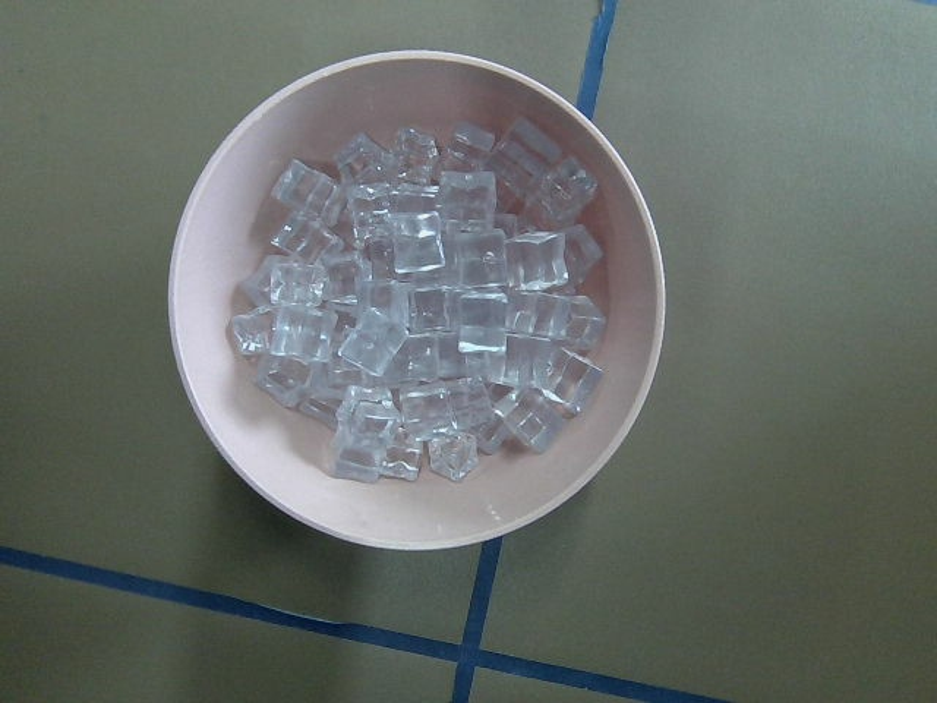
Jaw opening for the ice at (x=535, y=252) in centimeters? 2.6
